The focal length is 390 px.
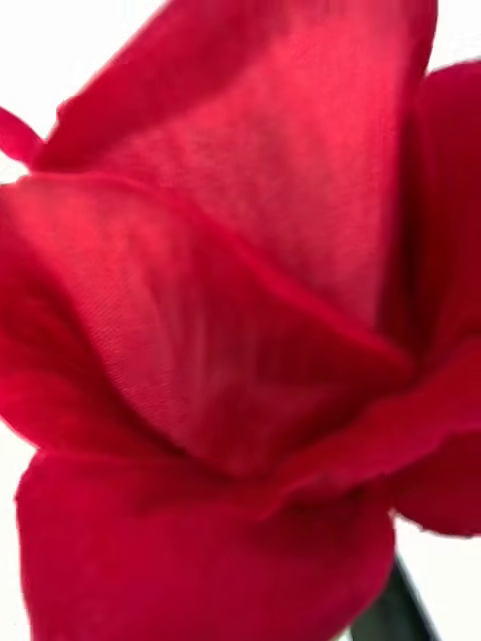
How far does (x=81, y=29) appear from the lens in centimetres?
9.3

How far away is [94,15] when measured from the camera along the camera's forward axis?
0.093 meters

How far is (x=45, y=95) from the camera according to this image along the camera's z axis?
0.305 feet

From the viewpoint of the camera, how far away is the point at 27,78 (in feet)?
0.302

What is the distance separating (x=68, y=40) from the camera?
9.3cm

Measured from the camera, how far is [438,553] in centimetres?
11.8

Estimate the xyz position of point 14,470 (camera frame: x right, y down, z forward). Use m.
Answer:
(-0.056, 0.038, 0.098)

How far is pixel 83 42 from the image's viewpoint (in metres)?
0.093

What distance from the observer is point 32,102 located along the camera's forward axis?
0.303 feet

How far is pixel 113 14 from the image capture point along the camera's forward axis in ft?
0.307
